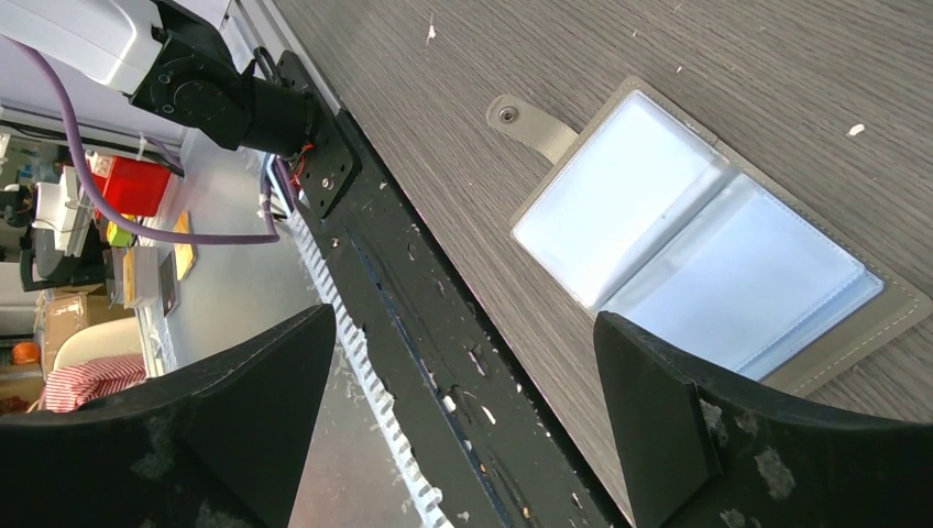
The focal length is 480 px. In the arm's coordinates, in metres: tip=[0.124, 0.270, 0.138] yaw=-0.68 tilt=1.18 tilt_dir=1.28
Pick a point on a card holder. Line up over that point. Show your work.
Card holder: at (682, 242)
Where the gripper would land: (627, 326)
Gap right in the picture: about 0.032 m
Gap up in the picture: about 0.038 m
Picture right, in the arm's axes = (cos(yaw), sin(yaw)) = (cos(-0.68), sin(-0.68)) = (0.778, -0.629)
Picture up, in the arm's axes = (-sin(yaw), cos(yaw)) = (0.629, 0.778)
Move = gap right * picture right + gap up * picture up = 0.032 * (0.778, -0.629) + 0.038 * (0.629, 0.778) = (0.049, 0.009) m
New position = tip + move = (0.124, 0.270) + (0.049, 0.009) = (0.173, 0.279) m
Length of the move = sqrt(0.049^2 + 0.009^2) = 0.050 m
Lined up before moving (within 0.02 m)? 0.050 >= 0.02, so no
